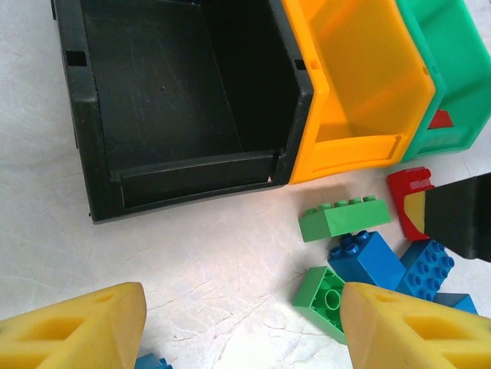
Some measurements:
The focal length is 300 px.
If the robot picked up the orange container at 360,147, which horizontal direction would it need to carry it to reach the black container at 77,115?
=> left
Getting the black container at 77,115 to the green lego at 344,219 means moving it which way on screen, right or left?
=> right
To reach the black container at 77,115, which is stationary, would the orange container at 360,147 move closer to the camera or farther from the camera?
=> closer
